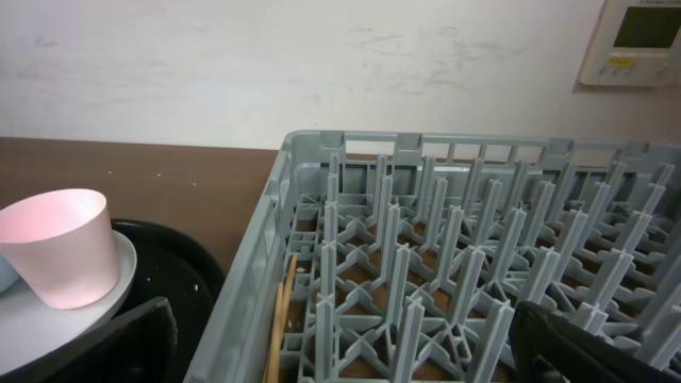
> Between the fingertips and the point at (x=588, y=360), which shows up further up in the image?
the fingertips
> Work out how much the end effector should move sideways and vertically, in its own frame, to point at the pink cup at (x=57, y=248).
20.9 centimetres to the left, 7.4 centimetres down
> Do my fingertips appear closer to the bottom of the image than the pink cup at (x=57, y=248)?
yes
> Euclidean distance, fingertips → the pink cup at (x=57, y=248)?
26.2 centimetres
